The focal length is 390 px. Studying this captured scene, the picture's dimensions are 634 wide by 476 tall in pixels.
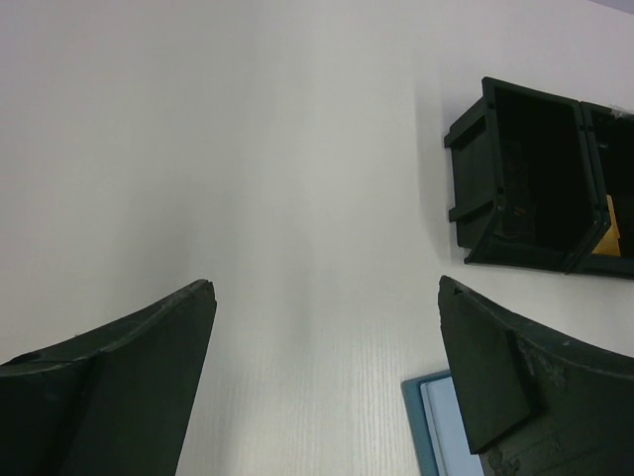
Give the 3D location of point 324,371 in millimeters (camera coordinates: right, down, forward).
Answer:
(2, 115, 334)

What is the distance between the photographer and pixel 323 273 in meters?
0.36

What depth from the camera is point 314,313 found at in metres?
0.34

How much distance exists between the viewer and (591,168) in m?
0.39

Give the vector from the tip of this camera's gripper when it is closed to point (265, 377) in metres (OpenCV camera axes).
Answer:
(-0.047, 0.096, 0.171)

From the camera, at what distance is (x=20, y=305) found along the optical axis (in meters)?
0.29

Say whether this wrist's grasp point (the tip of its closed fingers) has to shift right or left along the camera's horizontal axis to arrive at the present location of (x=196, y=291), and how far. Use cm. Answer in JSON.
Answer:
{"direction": "left", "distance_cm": 4.3}

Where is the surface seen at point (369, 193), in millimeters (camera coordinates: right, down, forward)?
(48, -45, 393)

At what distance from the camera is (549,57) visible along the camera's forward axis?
0.53m

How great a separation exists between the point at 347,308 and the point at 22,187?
0.29 metres

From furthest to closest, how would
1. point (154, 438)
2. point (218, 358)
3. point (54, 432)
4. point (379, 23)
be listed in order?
point (379, 23)
point (218, 358)
point (154, 438)
point (54, 432)

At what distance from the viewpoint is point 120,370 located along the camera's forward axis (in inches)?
3.22

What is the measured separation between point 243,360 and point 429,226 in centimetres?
22.6

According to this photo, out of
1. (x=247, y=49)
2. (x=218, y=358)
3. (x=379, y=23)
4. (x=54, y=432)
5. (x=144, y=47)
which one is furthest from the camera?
(x=379, y=23)

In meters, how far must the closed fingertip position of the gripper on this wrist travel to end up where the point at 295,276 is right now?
0.20

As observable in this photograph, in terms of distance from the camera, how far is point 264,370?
0.32m

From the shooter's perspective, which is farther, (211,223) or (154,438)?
(211,223)

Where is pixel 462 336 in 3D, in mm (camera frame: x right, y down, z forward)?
(44, 31, 122)

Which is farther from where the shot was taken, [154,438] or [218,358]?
[218,358]

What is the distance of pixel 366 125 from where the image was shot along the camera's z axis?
41.5 cm

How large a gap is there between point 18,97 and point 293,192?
9.86 inches

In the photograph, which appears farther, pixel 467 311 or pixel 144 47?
pixel 144 47

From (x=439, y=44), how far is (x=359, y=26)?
0.11 m

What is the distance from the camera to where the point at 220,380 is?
310 millimetres

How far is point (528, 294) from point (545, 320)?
33mm

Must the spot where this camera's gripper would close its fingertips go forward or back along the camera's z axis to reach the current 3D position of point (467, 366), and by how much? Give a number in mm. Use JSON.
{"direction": "back", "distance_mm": 32}

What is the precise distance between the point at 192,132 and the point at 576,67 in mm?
536
